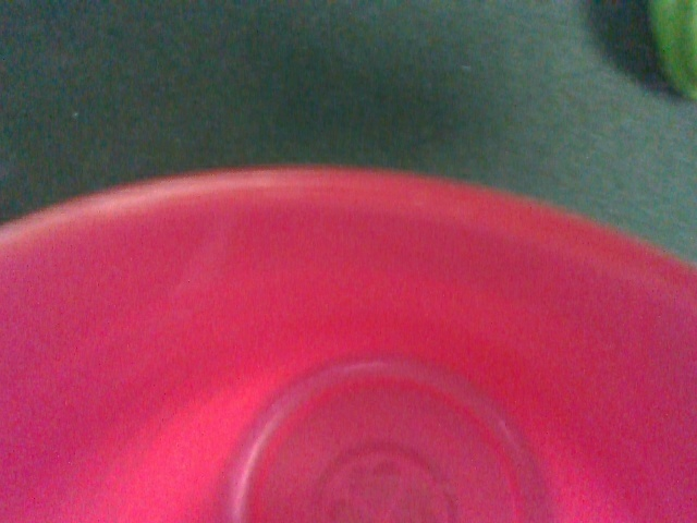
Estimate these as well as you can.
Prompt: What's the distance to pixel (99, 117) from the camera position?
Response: 0.17 m

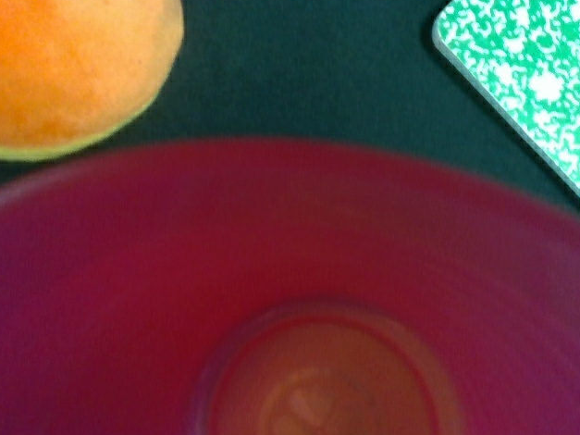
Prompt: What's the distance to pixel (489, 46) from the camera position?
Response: 0.22 m

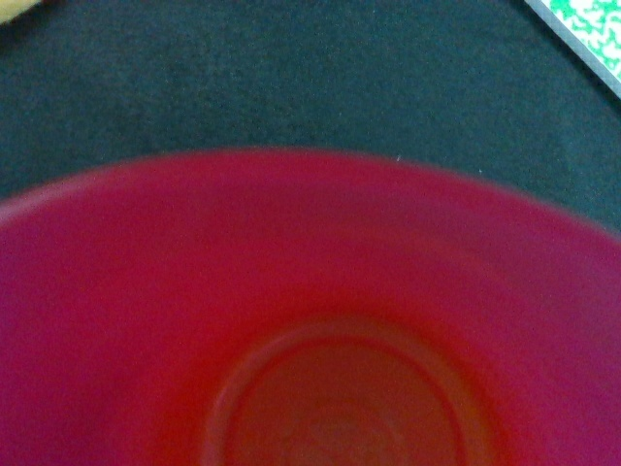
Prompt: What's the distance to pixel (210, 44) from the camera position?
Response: 0.19 m

